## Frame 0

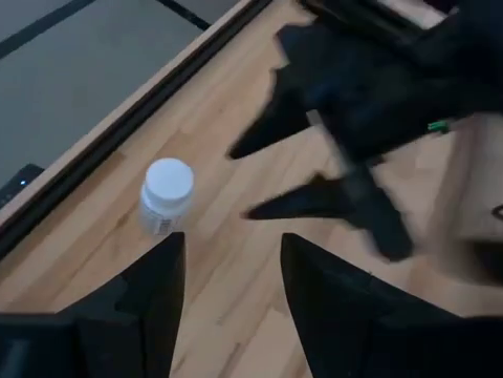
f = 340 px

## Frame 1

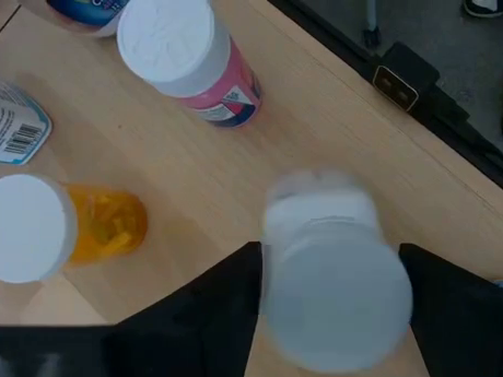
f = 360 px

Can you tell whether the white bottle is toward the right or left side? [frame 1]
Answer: right
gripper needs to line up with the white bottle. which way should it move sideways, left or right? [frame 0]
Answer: left
